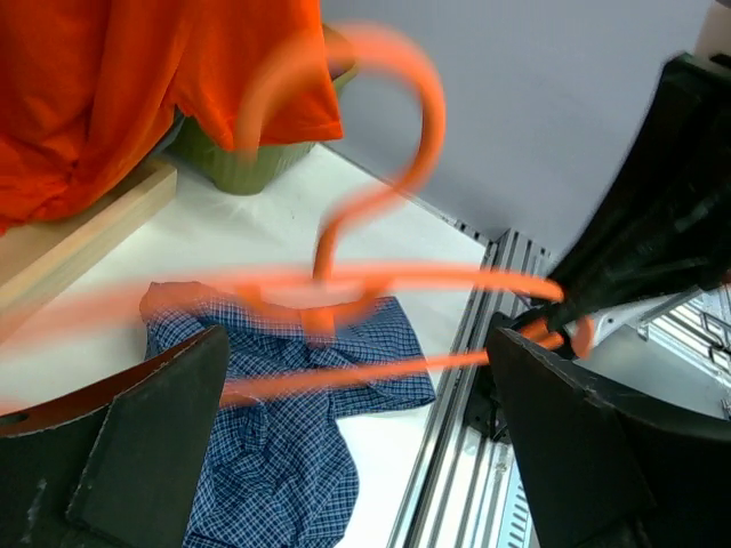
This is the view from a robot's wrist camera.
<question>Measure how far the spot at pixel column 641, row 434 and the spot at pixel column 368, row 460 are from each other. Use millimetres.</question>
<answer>476 mm</answer>
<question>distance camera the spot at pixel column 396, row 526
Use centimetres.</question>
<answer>47.8 cm</answer>
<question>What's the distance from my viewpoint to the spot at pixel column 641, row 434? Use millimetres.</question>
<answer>69 mm</answer>
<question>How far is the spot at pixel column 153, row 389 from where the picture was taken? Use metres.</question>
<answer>0.094 m</answer>
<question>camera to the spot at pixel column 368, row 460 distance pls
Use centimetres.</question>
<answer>50.6 cm</answer>
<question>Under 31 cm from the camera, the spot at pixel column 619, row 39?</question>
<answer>no</answer>
